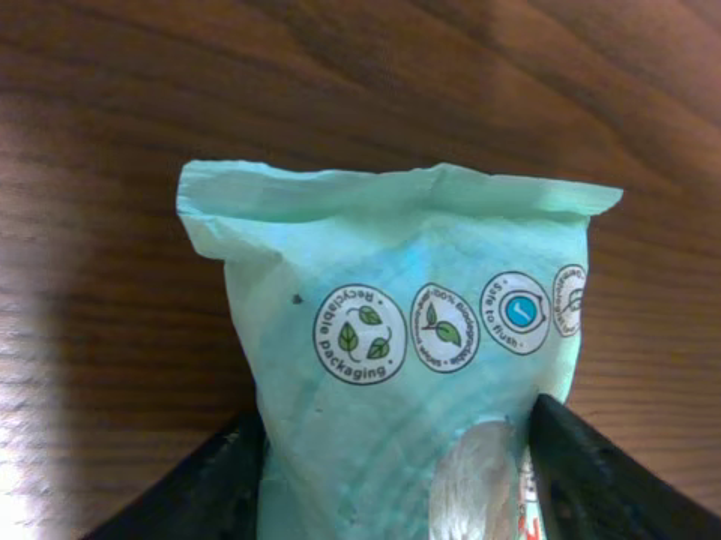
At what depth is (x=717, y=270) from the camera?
5.71 inches

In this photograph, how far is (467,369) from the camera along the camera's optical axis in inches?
3.09

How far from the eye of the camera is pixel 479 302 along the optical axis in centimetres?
8.1

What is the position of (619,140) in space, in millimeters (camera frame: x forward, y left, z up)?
(125, -68, 34)

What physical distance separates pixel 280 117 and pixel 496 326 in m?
0.06

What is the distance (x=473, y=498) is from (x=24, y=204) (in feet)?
0.28

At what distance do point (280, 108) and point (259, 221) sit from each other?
0.086 feet

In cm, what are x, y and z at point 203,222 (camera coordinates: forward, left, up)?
(7.6, 2.4, 0.7)

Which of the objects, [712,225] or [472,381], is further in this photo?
[712,225]

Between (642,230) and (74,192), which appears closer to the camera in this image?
(74,192)

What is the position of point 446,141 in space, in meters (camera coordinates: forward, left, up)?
(0.106, -0.019, 0.028)

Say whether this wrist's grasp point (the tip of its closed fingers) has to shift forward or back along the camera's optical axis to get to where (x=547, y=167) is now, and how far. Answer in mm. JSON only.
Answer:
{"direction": "forward", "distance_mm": 22}

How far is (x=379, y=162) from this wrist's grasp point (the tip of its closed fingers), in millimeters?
57

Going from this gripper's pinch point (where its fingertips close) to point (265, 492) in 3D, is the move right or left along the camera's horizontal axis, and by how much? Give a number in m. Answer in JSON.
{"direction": "left", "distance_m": 0.020}

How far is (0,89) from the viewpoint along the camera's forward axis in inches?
3.03

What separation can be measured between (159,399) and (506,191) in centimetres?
7.4

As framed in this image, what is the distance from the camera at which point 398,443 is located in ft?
0.24

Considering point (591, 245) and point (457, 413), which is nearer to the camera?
point (457, 413)

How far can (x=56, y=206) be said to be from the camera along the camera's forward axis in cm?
8.2

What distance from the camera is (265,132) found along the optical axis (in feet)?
0.30

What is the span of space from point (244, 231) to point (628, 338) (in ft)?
0.37

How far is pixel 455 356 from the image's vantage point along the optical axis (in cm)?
7.8

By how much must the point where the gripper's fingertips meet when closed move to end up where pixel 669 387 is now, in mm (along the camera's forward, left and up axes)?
(48, -90, -1)

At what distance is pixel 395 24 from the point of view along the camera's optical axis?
0.324 ft
